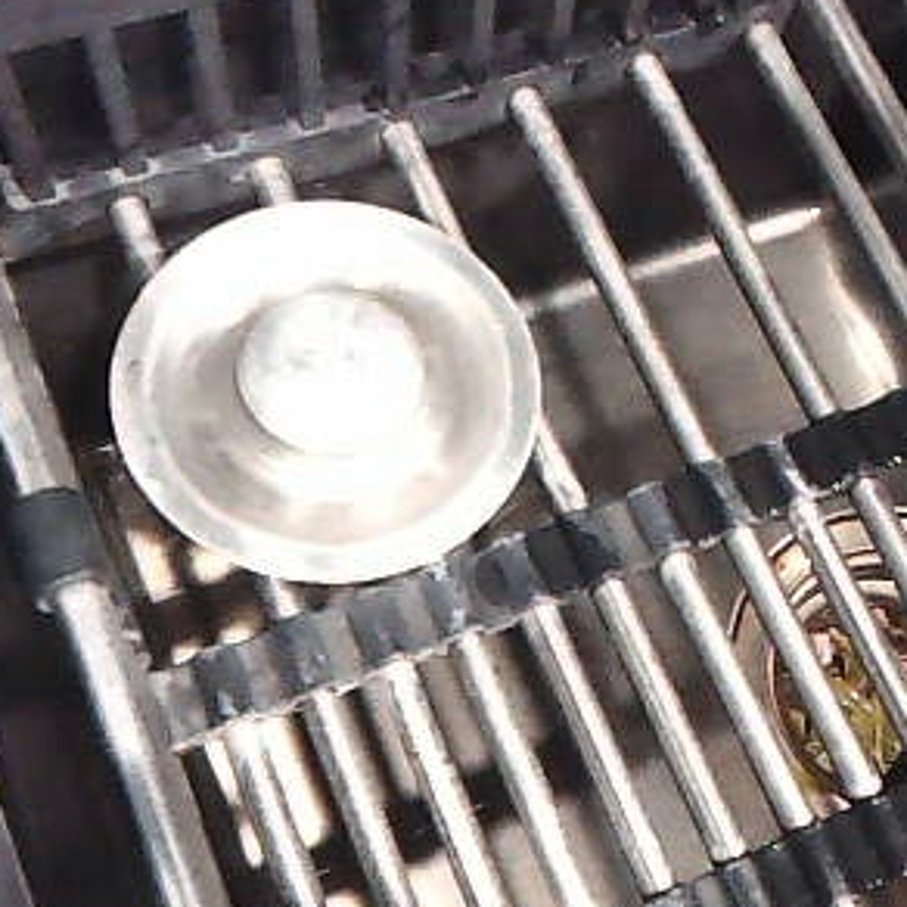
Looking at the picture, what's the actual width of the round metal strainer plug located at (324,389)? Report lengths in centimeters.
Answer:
roughly 8.7 centimeters
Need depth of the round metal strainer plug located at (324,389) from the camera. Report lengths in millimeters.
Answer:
Looks like 284 millimeters.
